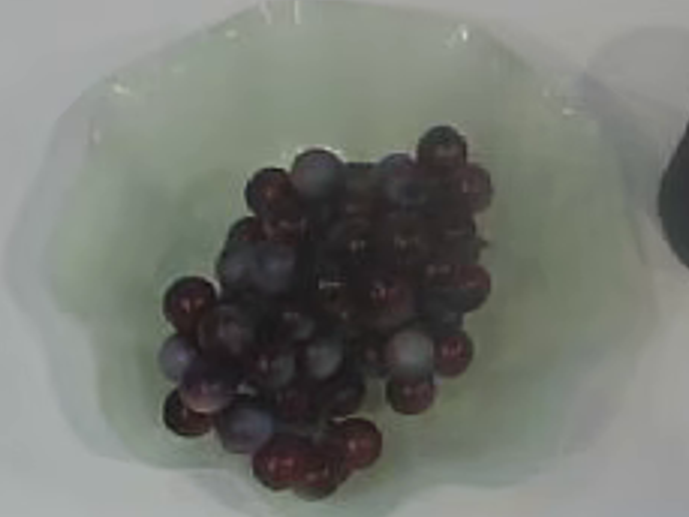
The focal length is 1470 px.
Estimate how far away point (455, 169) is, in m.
0.522
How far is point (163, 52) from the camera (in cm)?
57.8
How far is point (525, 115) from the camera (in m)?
0.596
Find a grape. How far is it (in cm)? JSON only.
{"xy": [185, 302], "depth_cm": 49.8}
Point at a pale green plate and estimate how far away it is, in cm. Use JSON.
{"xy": [284, 76], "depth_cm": 60.0}
